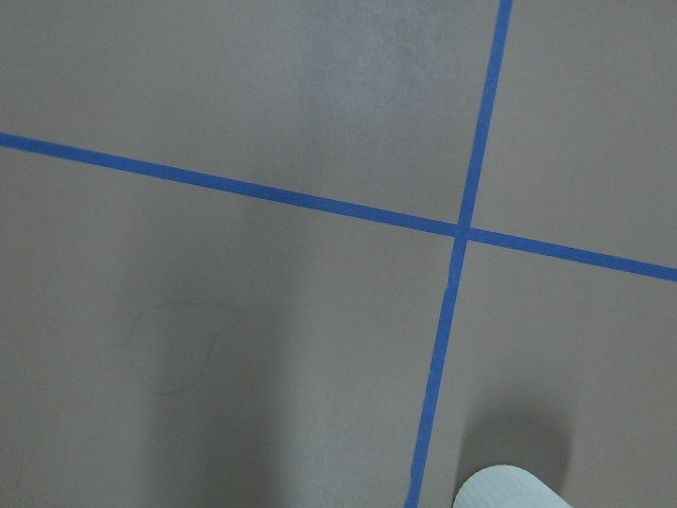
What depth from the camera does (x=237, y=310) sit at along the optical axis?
36.1 cm

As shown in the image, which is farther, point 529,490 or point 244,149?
point 244,149

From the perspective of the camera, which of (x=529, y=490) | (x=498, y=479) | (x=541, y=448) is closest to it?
(x=529, y=490)

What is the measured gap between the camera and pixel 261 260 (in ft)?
1.192

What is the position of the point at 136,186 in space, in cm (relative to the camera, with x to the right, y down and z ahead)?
(-15.0, -4.9, 36.2)

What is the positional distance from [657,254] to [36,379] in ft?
1.552

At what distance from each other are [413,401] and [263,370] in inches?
4.43

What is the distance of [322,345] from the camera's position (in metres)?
0.362

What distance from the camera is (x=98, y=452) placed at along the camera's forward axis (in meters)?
0.351

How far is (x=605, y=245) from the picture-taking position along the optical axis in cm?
37.5

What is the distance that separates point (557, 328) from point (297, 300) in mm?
198

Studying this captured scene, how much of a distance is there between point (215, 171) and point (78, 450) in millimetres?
224

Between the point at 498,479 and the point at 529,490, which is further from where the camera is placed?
the point at 498,479

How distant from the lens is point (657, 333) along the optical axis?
0.373m

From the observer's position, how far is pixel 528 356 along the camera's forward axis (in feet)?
1.207

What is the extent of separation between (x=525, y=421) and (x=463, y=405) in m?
0.048

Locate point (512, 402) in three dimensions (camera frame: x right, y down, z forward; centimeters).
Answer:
(12.9, 11.2, 36.6)

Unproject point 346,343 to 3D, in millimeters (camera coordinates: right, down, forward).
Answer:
(5, 68, 363)

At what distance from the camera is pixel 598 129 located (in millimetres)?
378

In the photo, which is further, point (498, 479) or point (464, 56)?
point (464, 56)

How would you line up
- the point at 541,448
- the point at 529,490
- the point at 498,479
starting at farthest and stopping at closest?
the point at 541,448, the point at 498,479, the point at 529,490

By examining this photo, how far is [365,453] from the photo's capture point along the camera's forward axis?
35.9 cm

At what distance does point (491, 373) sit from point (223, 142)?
10.41 inches
